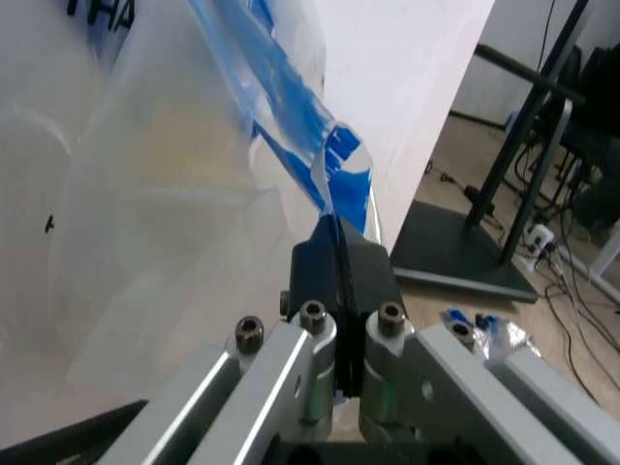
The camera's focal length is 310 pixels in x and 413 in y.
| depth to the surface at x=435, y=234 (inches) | 50.1 |
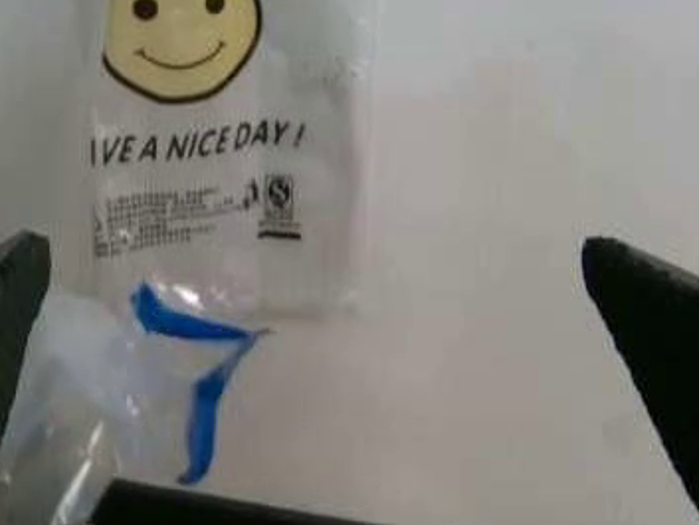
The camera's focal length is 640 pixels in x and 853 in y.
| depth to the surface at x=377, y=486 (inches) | 24.1 |
